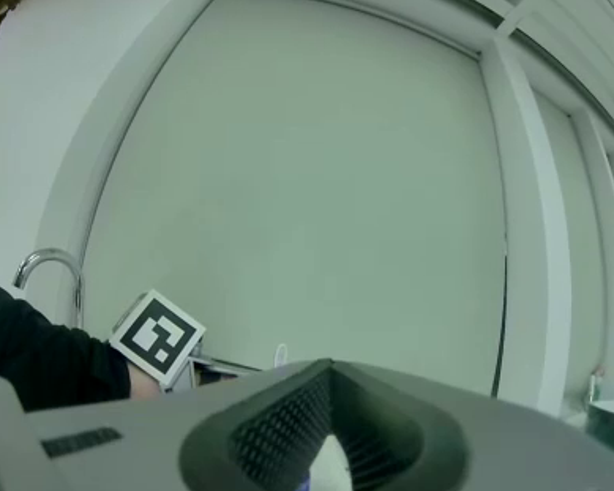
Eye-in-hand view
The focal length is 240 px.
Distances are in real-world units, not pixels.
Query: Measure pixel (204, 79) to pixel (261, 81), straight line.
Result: roughly 21.1cm
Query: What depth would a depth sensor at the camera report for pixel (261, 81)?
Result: roughly 78.1cm
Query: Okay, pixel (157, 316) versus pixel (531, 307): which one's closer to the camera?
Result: pixel (157, 316)
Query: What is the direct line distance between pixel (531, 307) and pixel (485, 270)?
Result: roughly 23.1cm
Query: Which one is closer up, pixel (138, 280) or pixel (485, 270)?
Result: pixel (138, 280)
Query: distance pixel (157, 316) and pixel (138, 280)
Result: roughly 54.1cm
